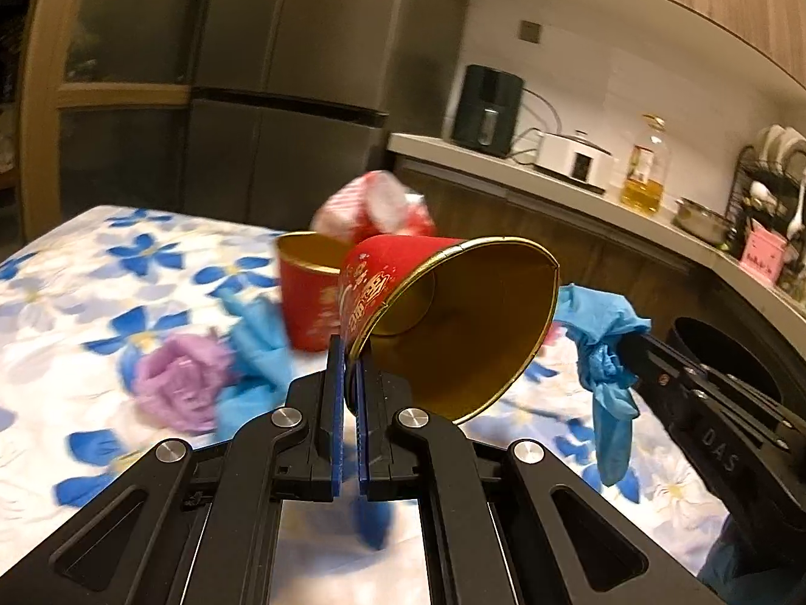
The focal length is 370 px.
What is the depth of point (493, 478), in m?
0.065
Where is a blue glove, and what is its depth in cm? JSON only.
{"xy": [595, 319], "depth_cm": 16.1}
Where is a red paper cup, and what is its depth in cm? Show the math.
Pixel: (308, 313)
Endpoints: (298, 349), (315, 233)
Size in pixels = √((315 - 298)² + (349 - 233)²) = 117 px
Physical size ≈ 9.8 cm
Depth = focal length × physical size / size in pixels = 370 × 9.8 / 117 = 31.0 cm
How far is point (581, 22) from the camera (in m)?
1.030
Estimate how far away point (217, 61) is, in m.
1.026
